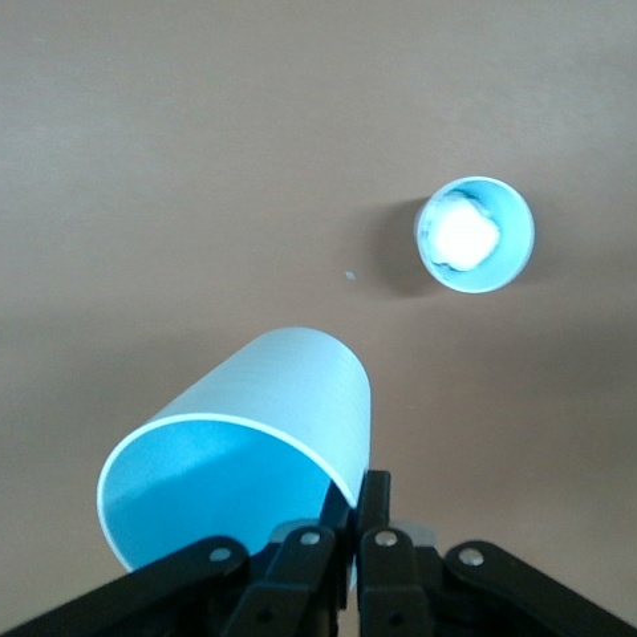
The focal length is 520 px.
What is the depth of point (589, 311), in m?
0.451
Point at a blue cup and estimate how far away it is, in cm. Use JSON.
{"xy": [475, 232], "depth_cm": 39.6}
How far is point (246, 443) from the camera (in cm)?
21.8
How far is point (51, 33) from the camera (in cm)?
35.7
